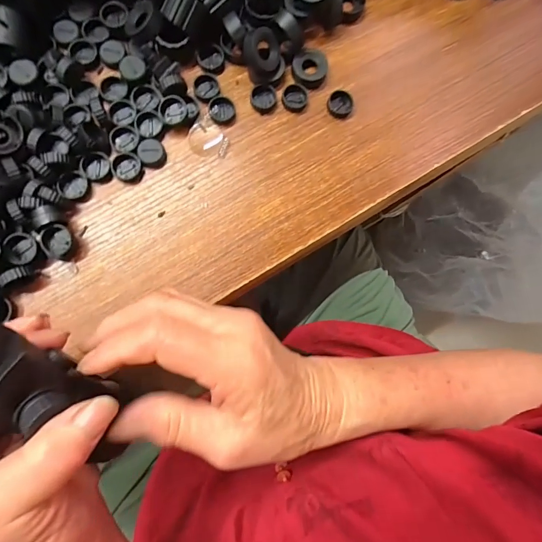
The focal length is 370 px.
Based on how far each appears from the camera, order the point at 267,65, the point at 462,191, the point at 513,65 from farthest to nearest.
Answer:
the point at 462,191 > the point at 513,65 > the point at 267,65

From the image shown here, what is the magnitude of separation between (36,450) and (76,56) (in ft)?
0.96

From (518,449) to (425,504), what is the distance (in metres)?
0.06

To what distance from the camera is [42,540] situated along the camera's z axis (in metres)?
0.15

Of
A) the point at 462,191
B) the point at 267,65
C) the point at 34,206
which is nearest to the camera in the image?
the point at 34,206

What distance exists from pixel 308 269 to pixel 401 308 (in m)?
0.13

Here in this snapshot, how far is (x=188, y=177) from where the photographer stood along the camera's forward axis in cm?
29.4

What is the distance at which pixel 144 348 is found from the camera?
168 millimetres

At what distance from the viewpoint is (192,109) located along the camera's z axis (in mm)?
300

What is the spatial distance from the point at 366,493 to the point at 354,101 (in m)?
0.30

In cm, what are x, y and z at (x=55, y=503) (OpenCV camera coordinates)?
(-9.3, 10.1, 15.9)

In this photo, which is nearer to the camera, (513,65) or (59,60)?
(59,60)

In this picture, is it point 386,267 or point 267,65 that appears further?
point 386,267

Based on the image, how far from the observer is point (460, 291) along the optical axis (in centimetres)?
78.6

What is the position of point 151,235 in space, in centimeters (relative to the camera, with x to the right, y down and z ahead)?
(-9.3, -2.7, 28.4)

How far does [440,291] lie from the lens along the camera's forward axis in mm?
809

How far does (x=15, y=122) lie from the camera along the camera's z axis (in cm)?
25.9

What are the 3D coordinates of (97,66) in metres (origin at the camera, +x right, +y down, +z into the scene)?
(-0.142, -0.167, 0.299)

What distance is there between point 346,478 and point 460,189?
1.743 ft

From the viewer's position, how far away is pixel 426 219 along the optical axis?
0.70m

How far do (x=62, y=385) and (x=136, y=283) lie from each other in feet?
0.37

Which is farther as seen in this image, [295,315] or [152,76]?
[295,315]

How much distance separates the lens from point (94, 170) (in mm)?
286
